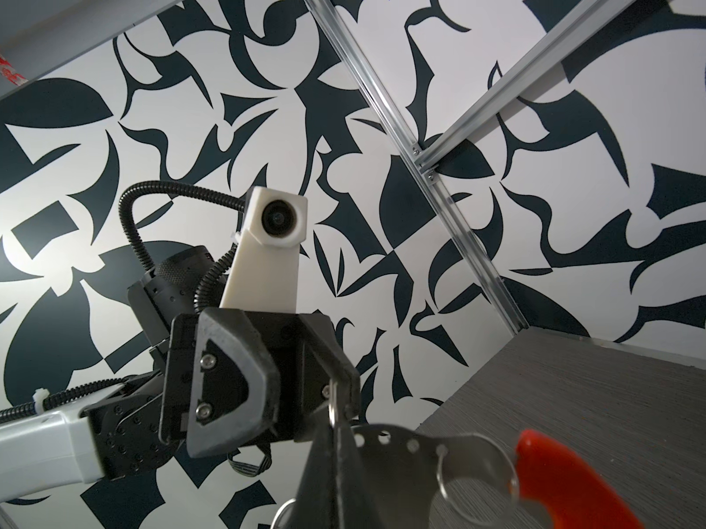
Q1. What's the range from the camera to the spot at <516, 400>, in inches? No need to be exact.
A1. 20 in or so.

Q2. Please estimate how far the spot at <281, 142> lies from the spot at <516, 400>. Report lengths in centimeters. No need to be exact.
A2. My estimate is 63 cm.

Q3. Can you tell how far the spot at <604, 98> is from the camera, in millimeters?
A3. Somewhere near 349 mm.

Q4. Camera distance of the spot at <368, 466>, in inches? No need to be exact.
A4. Roughly 4 in from the viewpoint.

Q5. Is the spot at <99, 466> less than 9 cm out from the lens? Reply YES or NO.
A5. NO.

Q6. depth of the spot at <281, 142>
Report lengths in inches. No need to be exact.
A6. Roughly 25 in from the viewpoint.

